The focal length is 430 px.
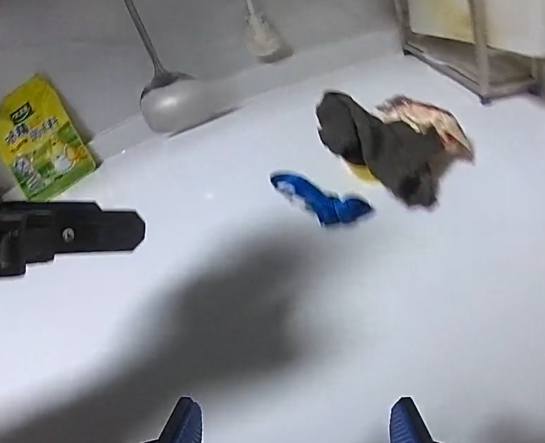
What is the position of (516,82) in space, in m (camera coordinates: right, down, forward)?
(0.261, -0.168, 0.404)

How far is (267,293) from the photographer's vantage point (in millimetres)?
298

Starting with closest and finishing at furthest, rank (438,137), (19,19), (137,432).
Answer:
1. (137,432)
2. (438,137)
3. (19,19)

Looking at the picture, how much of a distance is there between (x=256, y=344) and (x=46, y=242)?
159mm

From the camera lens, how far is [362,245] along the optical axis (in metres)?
0.305

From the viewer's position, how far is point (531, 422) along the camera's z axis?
0.170 metres

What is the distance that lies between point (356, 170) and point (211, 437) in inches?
9.79

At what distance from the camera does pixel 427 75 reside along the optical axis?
51.5 centimetres

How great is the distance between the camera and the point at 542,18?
286mm

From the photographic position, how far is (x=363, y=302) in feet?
0.870

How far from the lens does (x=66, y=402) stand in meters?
0.278

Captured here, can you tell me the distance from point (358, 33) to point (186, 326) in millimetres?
492

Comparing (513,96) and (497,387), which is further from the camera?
(513,96)

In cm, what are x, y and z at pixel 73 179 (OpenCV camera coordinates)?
(-29.9, -7.5, 60.0)

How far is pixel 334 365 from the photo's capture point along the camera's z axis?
0.236 metres

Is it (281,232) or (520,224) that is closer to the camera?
(520,224)

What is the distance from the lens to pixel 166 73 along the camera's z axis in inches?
19.96

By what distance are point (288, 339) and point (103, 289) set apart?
0.650 feet

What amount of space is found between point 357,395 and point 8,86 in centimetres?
62.3

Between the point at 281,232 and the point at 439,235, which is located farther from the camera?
the point at 281,232

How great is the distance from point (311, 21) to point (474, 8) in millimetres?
262

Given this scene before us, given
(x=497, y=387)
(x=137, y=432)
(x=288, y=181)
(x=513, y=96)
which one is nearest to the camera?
(x=497, y=387)

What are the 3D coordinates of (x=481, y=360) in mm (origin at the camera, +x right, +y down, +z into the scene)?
(115, 73, 207)
